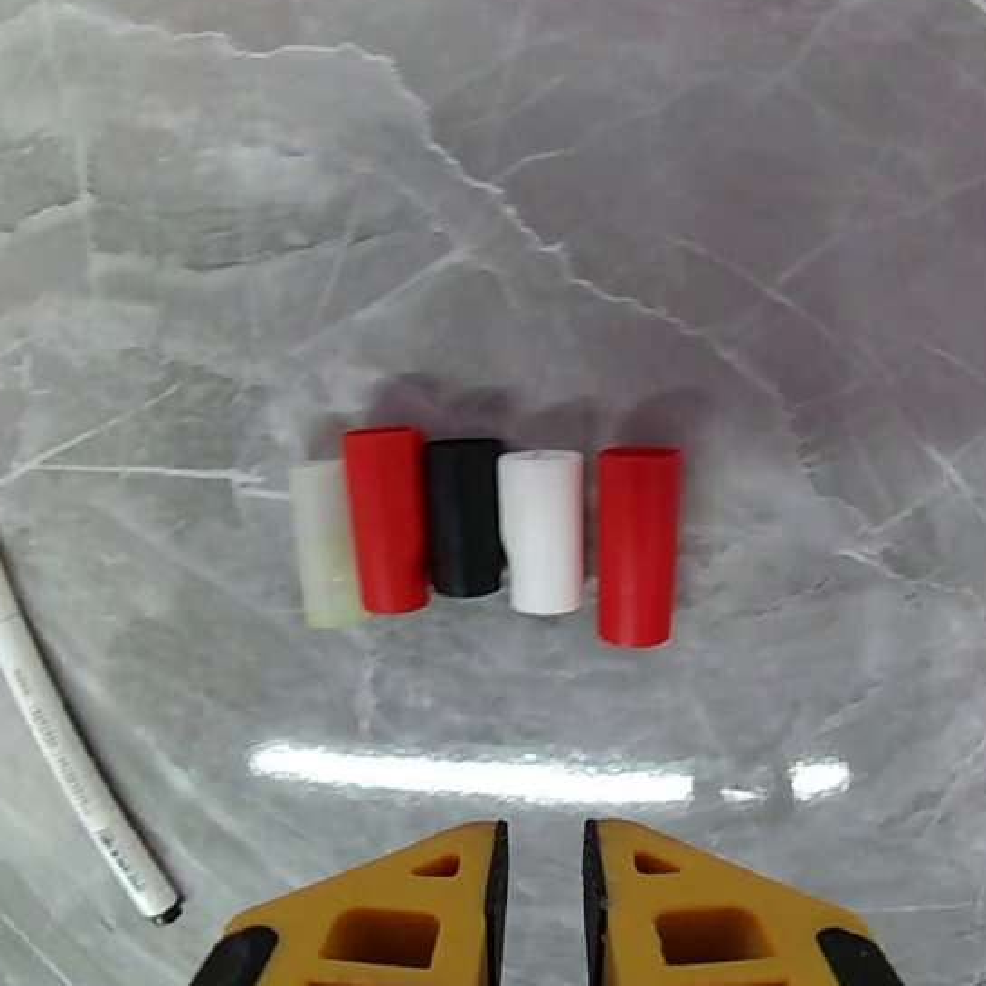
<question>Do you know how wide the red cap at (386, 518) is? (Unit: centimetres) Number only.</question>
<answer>1.6</answer>
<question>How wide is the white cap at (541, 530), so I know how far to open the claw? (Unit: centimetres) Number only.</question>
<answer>1.6</answer>
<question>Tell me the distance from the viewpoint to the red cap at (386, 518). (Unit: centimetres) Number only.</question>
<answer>15.5</answer>
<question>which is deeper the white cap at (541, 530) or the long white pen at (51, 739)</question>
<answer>long white pen</answer>
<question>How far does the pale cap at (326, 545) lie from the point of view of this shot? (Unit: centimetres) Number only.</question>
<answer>16.2</answer>
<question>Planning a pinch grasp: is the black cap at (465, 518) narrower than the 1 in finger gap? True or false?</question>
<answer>true</answer>
